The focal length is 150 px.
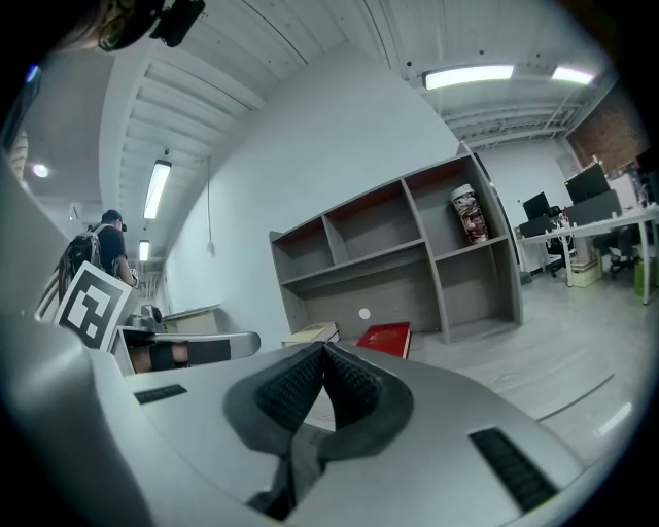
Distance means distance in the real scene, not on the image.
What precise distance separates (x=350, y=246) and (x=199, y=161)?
7.550ft

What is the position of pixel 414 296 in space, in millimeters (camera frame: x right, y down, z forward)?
(326, 122, 541)

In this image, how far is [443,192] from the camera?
46.5 cm

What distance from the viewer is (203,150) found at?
1322 mm

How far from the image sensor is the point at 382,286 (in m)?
0.601

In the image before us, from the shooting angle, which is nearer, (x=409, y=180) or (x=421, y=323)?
(x=409, y=180)

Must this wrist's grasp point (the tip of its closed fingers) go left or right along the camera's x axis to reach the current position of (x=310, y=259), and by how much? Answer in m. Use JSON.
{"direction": "left", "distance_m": 0.082}

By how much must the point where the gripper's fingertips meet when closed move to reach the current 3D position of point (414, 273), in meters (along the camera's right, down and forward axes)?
(0.327, -0.021, 0.431)

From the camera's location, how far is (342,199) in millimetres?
674

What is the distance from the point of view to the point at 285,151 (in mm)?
837

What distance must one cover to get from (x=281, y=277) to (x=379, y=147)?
743mm

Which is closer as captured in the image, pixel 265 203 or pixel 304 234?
pixel 304 234

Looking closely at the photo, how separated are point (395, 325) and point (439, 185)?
21.85 inches

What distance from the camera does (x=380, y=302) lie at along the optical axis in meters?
0.608

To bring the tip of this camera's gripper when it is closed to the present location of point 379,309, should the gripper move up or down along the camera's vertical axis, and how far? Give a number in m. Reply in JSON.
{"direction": "down", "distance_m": 0.131}

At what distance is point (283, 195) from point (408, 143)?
0.690 metres

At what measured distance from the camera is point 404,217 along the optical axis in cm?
54.3

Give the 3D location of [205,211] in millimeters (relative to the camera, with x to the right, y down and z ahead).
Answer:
(-1353, -587, 1398)

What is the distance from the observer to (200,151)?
131.3cm

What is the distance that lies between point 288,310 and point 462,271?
0.721 meters

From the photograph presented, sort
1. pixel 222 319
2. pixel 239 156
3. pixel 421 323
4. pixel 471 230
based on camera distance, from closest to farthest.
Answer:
1. pixel 471 230
2. pixel 421 323
3. pixel 239 156
4. pixel 222 319

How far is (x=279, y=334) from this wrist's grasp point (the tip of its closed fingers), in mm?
919

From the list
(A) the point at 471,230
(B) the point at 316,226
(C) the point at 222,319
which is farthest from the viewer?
(C) the point at 222,319

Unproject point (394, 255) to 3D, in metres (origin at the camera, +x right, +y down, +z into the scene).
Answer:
(0.247, -0.034, 0.552)

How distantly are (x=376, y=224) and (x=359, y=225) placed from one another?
0.069m

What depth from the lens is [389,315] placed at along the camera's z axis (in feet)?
1.935

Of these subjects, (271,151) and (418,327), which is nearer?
(418,327)
